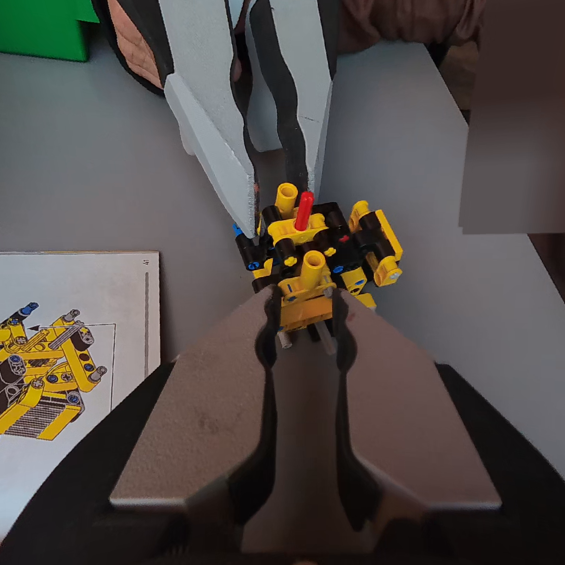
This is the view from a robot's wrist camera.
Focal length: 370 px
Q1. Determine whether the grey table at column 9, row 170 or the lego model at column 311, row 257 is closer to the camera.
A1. lego model

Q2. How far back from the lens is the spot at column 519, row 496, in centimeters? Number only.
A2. 5.8

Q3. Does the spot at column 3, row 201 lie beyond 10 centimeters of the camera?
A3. yes

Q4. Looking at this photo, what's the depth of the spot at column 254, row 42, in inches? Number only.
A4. 7.5

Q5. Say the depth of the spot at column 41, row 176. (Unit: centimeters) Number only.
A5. 20.6

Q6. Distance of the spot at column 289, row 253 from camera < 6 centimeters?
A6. no

